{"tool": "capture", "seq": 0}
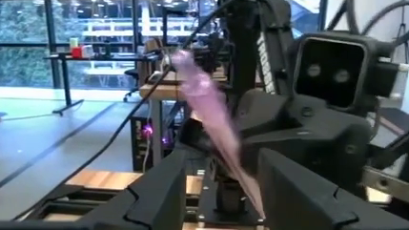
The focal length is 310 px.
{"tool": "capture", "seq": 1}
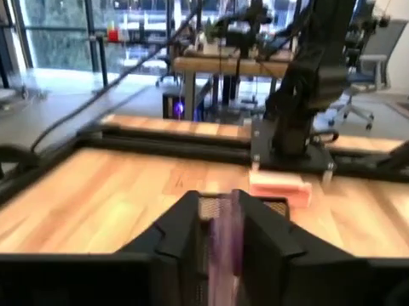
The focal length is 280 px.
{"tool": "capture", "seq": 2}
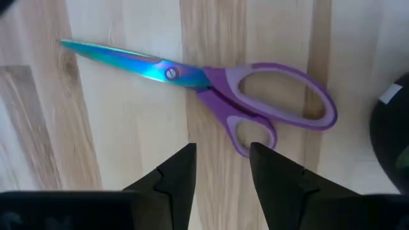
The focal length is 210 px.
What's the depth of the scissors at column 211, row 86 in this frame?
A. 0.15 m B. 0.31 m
A
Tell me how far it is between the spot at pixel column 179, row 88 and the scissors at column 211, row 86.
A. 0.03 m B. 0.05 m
A
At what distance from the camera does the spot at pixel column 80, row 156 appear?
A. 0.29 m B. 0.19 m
B
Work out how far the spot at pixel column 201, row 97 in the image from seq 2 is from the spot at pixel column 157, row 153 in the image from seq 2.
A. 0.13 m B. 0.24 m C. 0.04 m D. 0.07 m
D
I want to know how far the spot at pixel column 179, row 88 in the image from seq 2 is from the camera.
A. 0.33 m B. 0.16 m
B
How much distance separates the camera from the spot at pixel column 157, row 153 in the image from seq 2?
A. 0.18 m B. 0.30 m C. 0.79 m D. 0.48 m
A
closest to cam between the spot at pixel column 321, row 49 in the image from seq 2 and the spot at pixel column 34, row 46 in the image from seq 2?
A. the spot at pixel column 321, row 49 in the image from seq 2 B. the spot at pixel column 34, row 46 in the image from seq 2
A
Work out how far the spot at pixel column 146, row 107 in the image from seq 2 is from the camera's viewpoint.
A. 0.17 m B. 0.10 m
A
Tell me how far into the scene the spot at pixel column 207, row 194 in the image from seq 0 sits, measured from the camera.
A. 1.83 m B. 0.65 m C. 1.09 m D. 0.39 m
B
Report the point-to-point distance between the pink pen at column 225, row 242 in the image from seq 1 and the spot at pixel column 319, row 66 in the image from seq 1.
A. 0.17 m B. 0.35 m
B
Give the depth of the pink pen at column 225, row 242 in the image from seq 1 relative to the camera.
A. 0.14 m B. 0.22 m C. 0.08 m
C
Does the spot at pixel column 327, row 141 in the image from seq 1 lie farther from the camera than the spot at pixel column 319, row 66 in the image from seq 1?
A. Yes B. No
A
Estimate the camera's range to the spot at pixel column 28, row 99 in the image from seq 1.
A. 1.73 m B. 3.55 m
B
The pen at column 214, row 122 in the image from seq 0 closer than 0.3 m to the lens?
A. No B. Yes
B
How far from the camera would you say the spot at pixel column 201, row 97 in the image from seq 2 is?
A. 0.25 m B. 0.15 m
B
